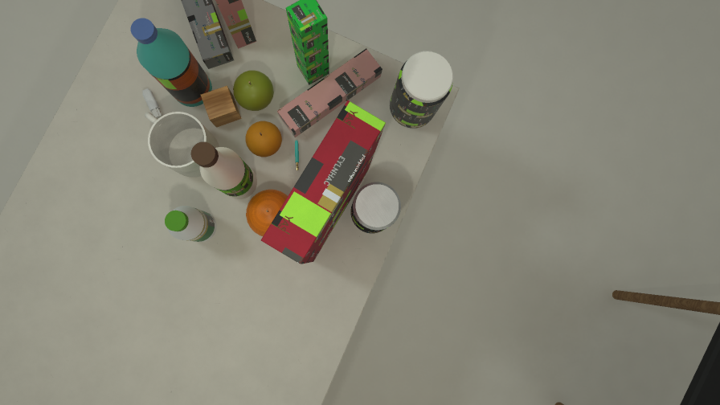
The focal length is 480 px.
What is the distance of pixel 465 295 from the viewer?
1432 millimetres

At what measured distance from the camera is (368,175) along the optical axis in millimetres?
840

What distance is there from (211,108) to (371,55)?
286 millimetres

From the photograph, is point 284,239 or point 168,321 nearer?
point 284,239

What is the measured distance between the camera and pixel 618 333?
1442mm

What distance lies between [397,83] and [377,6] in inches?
35.29

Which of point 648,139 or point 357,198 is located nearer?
point 357,198

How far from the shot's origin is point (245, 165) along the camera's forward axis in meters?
0.728

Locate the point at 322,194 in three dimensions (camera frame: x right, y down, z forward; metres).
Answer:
(-0.041, -0.008, 0.523)

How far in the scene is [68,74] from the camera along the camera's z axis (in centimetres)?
144.7

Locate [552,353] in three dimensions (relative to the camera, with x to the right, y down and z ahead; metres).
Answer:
(0.575, 0.453, 1.425)

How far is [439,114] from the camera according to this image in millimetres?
860

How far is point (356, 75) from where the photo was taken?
82.1cm

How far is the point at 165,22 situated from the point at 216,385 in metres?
0.637

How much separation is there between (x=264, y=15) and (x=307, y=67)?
171 mm

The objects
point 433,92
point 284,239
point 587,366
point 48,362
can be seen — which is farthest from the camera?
point 587,366

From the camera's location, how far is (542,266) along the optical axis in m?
1.454
